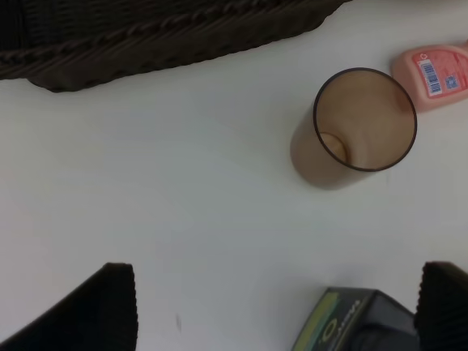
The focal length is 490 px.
Prompt: To drag the dark basket at pixel (85, 24) toward the middle of the image, which side of it do you hold, right or left?
Response: right

Prompt: For the quickest grab of the dark basket at pixel (85, 24), should the gripper parked at the right or left edge of the picture be used?
Response: left

